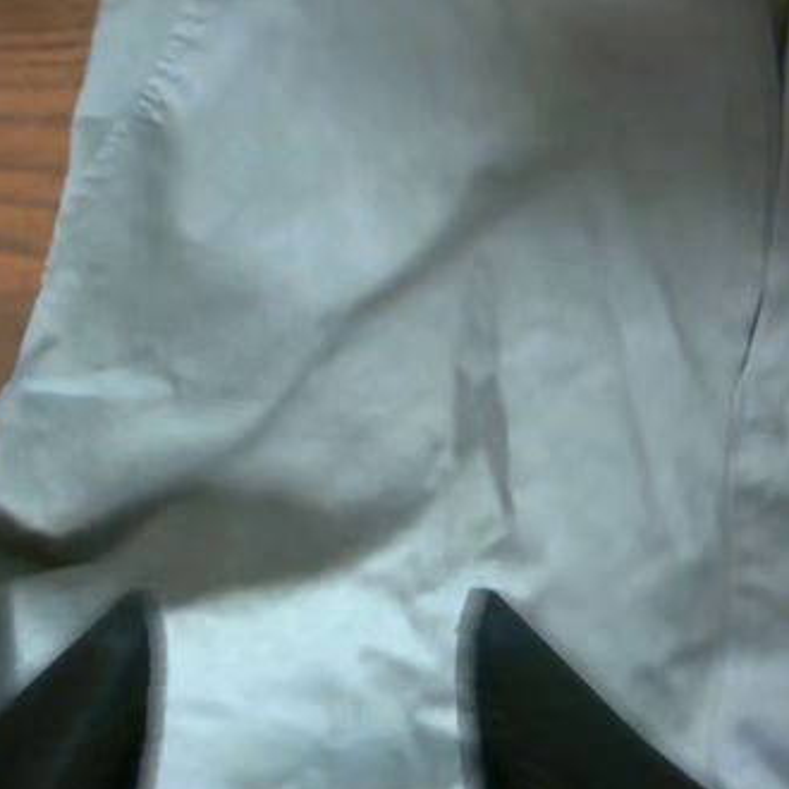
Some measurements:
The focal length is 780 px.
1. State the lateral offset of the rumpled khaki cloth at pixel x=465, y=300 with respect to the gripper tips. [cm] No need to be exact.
5 cm right.
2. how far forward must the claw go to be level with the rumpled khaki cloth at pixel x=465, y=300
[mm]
Estimated 158 mm.
